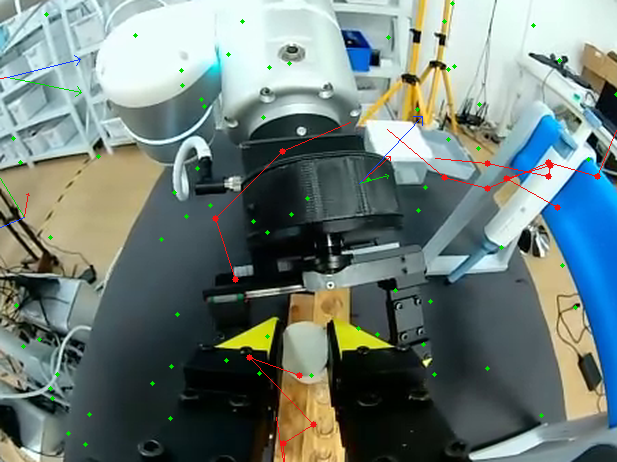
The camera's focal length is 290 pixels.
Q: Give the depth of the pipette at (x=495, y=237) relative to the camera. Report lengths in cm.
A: Its depth is about 21.6 centimetres.
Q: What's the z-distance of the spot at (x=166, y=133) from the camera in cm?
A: I'd say 22.8 centimetres.
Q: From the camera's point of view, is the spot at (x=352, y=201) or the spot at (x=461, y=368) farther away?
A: The spot at (x=461, y=368) is the farther one.
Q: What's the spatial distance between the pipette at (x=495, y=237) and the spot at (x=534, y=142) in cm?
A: Close to 9.9 centimetres.
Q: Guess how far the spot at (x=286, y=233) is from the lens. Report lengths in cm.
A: Around 9.7 centimetres.
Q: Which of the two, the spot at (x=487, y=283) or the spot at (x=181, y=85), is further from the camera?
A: The farther one is the spot at (x=487, y=283).
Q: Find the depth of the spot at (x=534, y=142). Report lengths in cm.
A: Approximately 19.9 centimetres.
